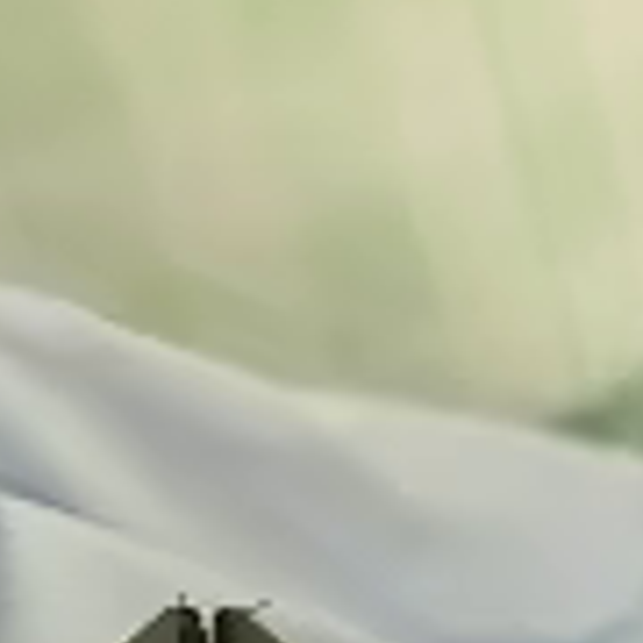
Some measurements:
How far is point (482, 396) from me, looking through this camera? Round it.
Around 0.45 m.

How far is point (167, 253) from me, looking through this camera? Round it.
Around 0.40 m.

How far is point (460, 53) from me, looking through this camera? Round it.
Around 0.44 m.

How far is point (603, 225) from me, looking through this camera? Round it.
Around 0.47 m.

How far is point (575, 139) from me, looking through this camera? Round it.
Around 0.47 m.

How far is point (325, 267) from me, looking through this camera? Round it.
Around 0.42 m.

